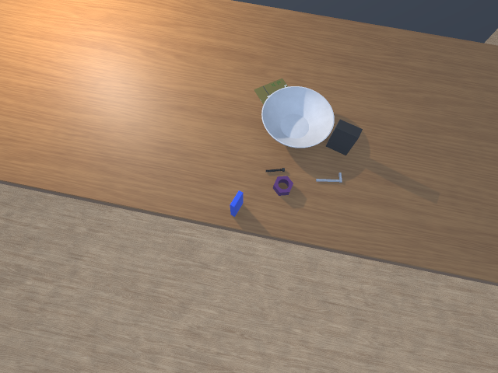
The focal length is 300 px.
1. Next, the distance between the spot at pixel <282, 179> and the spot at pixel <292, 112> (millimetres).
192 millimetres.
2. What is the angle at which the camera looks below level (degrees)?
68 deg.
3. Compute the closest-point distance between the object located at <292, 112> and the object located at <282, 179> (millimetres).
65 millimetres.
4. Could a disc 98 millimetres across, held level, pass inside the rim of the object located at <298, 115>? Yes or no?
Yes.
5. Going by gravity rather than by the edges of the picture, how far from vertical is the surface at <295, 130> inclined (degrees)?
90 deg.
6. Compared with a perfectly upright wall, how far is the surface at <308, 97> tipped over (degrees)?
42 deg.
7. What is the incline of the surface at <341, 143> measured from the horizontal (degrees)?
90 deg.
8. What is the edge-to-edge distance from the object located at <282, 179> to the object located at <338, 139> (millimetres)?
133 millimetres.
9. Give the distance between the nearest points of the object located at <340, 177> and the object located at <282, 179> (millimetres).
58 millimetres.
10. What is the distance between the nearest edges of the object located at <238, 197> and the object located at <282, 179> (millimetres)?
77 millimetres.
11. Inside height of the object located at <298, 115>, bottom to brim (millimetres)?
44 millimetres.
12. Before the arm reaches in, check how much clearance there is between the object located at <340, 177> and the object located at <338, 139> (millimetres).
50 millimetres.
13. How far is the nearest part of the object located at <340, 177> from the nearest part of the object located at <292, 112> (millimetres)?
75 millimetres.
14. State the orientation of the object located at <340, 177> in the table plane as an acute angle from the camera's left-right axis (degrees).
1 deg.
